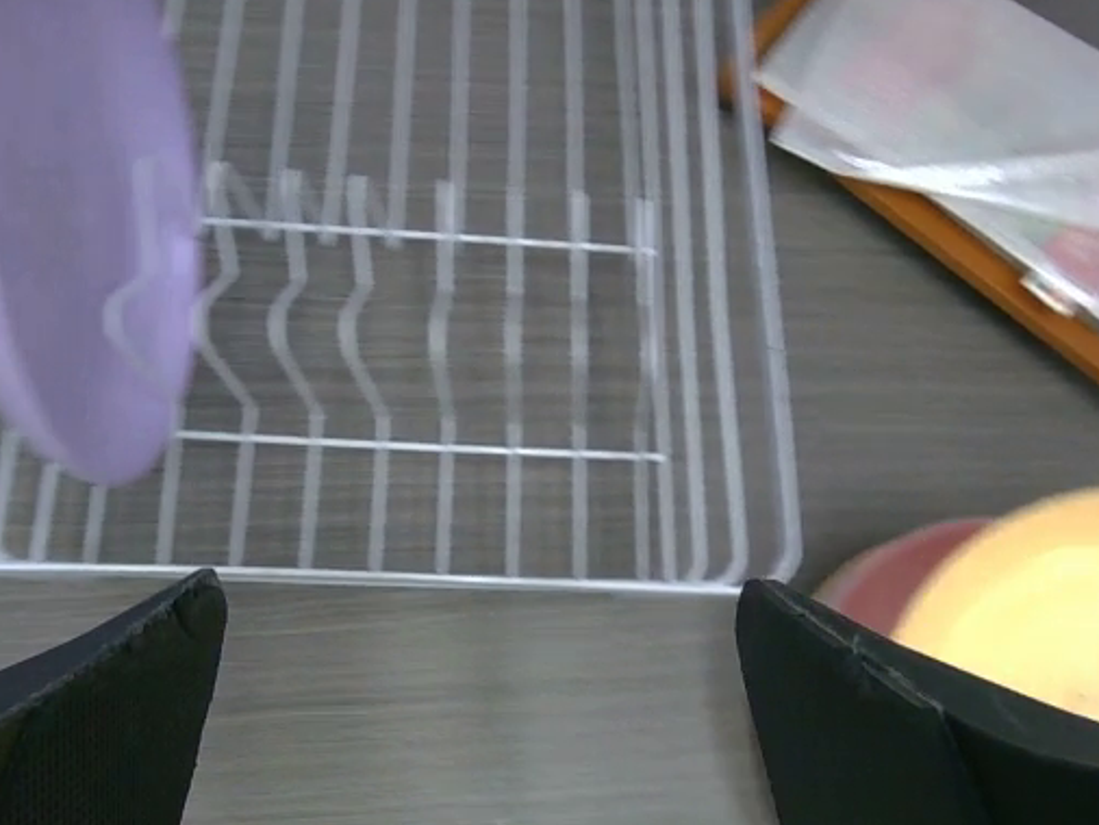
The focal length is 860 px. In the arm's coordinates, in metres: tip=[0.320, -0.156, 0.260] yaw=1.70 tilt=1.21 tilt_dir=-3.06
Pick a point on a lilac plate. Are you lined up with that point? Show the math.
Lilac plate: pixel (51, 131)
Going straight down, the gripper lands at: (420, 710)
Offset right in the picture ≈ -0.130 m
Offset up in the picture ≈ 0.164 m
Picture right, in the arm's axes = (cos(yaw), sin(yaw)) = (cos(1.70), sin(1.70)) = (-0.129, 0.992)
Picture up, in the arm's axes = (-sin(yaw), cos(yaw)) = (-0.992, -0.129)
Move = offset right × picture right + offset up × picture up = -0.130 × (-0.129, 0.992) + 0.164 × (-0.992, -0.129) = (-0.146, -0.150) m
Goal = tip + move = (0.320, -0.156) + (-0.146, -0.150) = (0.174, -0.306) m
Distance to move = √((-0.146)² + (-0.150)²) = 0.209 m
Lined up (within 0.02 m)? 0.209 ≥ 0.02, so no
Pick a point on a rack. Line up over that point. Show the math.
Rack: pixel (489, 313)
Going straight down, the gripper lands at: (420, 710)
Offset right in the picture ≈ 0.028 m
Offset up in the picture ≈ 0.196 m
Picture right, in the arm's axes = (cos(yaw), sin(yaw)) = (cos(1.70), sin(1.70)) = (-0.129, 0.992)
Picture up, in the arm's axes = (-sin(yaw), cos(yaw)) = (-0.992, -0.129)
Move = offset right × picture right + offset up × picture up = 0.028 × (-0.129, 0.992) + 0.196 × (-0.992, -0.129) = (-0.198, 0.002) m
Goal = tip + move = (0.320, -0.156) + (-0.198, 0.002) = (0.122, -0.154) m
Distance to move = √((-0.198)² + 0.002²) = 0.198 m
Lined up before moving (within 0.02 m)? 0.198 ≥ 0.02, so no
